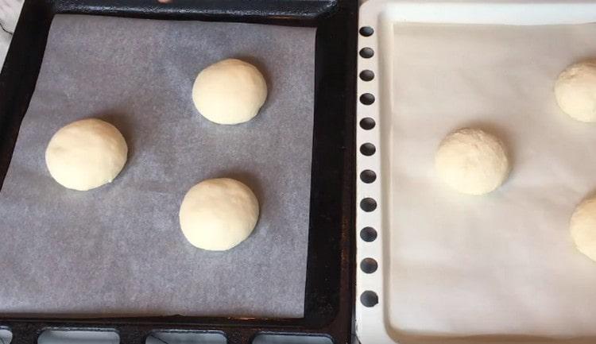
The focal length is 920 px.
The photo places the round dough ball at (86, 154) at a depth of 986 millimeters.
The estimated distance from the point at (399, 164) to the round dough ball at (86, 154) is 339 millimeters.
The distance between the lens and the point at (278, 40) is 1089 millimeters.
